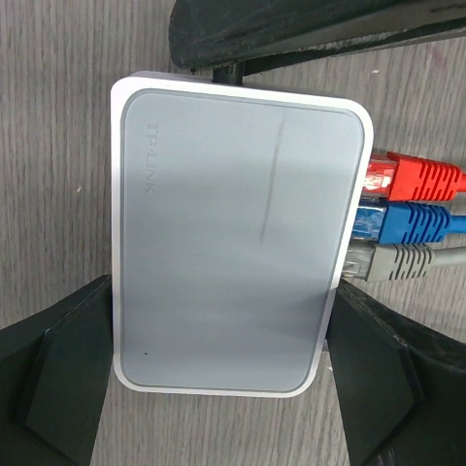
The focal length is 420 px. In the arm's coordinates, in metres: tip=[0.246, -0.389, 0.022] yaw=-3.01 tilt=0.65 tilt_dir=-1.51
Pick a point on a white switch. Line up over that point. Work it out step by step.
White switch: pixel (239, 233)
Spot straight below the gripper: (218, 285)
Offset right in the image ~ 0.005 m
Offset up in the image ~ 0.025 m
Image right, in the arm's axes = (cos(yaw), sin(yaw)) = (cos(-3.01), sin(-3.01)) = (-0.991, -0.131)
Image up, in the arm's axes = (-sin(yaw), cos(yaw)) = (0.131, -0.991)
Move = offset right * image right + offset up * image up = 0.005 * (-0.991, -0.131) + 0.025 * (0.131, -0.991) = (-0.002, -0.025) m
Goal = tip + move = (0.246, -0.389) + (-0.002, -0.025) = (0.244, -0.414) m
Distance to move = sqrt((-0.002)**2 + (-0.025)**2) = 0.025 m
Lined up before the move (within 0.02 m)? 0.025 >= 0.02, so no
